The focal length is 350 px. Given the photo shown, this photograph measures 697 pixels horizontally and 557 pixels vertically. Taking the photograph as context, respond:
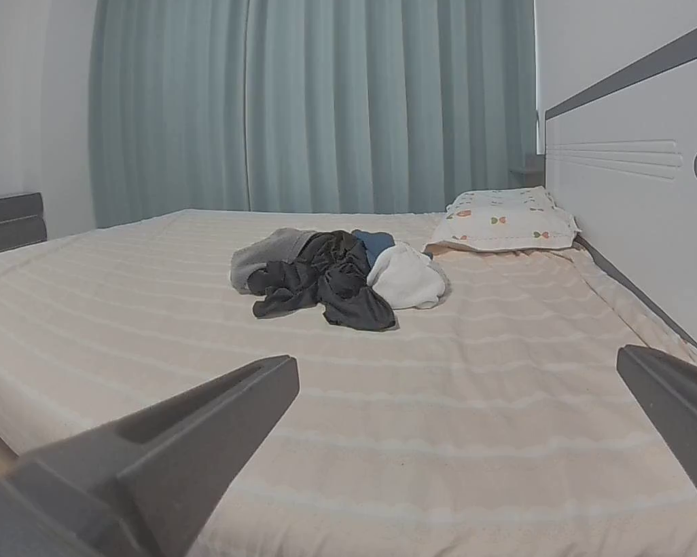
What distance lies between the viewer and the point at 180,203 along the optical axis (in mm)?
2381

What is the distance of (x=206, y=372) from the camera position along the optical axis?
53.4cm

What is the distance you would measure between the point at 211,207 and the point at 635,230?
2.318 metres

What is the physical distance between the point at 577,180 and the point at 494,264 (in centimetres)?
38.3

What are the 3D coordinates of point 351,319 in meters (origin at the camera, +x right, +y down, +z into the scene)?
(0.004, 0.072, 0.636)

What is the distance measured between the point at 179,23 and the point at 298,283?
2.322m

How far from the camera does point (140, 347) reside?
60.6cm

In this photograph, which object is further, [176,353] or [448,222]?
[448,222]

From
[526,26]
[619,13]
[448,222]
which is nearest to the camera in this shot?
[619,13]

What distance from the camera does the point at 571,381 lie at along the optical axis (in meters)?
0.393

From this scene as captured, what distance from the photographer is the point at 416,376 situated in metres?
0.476

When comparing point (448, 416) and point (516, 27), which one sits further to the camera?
point (516, 27)

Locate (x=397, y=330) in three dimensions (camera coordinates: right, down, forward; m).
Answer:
(0.079, 0.089, 0.603)

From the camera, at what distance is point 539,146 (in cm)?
156.2

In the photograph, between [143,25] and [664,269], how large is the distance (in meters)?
3.174

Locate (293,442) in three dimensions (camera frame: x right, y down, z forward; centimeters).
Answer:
(-6.5, 17.9, 39.3)

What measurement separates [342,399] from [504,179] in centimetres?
167.6

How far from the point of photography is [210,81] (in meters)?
2.016

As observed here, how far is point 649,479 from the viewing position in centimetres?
23.6

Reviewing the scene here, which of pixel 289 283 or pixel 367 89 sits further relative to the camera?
pixel 367 89

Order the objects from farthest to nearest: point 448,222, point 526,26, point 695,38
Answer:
1. point 526,26
2. point 448,222
3. point 695,38

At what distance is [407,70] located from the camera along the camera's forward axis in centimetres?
163.4

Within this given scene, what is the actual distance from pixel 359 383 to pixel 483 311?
0.279m
